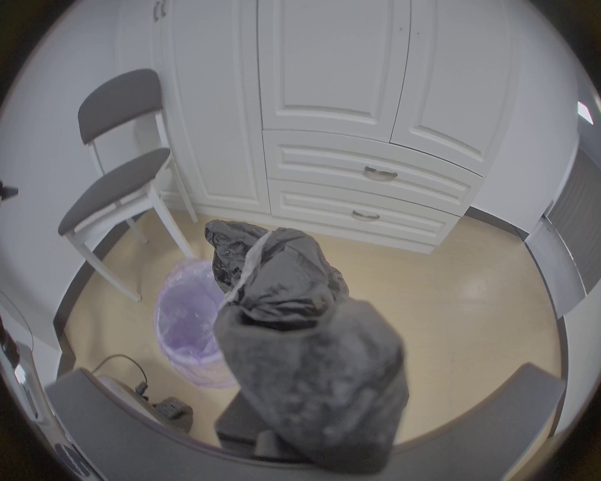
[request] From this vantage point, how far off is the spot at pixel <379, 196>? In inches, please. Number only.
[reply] 21.3
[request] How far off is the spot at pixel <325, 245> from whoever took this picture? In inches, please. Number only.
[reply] 28.4
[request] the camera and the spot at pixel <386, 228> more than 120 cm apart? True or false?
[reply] false
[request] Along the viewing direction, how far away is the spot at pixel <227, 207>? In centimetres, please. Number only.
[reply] 76.5
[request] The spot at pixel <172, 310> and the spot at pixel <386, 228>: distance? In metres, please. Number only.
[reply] 0.767
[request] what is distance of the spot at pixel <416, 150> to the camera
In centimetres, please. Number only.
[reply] 39.2
